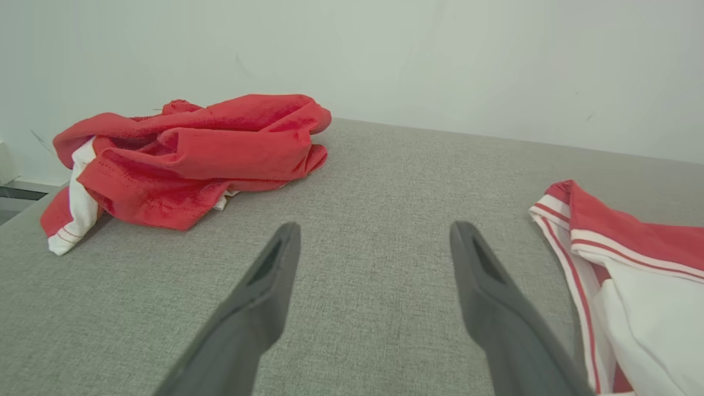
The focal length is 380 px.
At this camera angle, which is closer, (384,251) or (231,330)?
(231,330)

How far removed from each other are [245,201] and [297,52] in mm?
394

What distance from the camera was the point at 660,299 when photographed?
204 millimetres

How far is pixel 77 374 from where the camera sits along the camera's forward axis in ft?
0.617

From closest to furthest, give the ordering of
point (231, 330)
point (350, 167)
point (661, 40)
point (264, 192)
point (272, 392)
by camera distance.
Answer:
point (231, 330) < point (272, 392) < point (264, 192) < point (350, 167) < point (661, 40)

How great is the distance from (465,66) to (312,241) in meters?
0.449

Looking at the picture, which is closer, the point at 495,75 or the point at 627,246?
the point at 627,246

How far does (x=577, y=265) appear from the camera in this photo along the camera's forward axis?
24.7cm

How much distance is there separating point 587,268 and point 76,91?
2.774 ft

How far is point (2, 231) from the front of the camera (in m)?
0.291

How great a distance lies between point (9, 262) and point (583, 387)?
34.0 cm

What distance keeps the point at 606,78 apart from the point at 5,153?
1.132 metres

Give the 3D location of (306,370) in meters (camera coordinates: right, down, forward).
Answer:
(-0.024, 0.090, 0.190)

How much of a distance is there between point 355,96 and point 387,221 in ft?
1.314

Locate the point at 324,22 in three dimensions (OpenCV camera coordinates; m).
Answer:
(-0.041, -0.267, 0.591)

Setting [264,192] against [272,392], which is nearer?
[272,392]

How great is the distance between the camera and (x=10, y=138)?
77.7 cm

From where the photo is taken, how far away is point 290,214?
28.8 cm

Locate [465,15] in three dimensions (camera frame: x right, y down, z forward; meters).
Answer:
(0.166, -0.267, 0.556)

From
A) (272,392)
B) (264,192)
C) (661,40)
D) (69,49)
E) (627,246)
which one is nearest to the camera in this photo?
(272,392)

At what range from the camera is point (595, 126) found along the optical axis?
598 mm

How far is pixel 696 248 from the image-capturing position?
9.73 inches

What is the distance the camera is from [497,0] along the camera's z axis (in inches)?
21.30
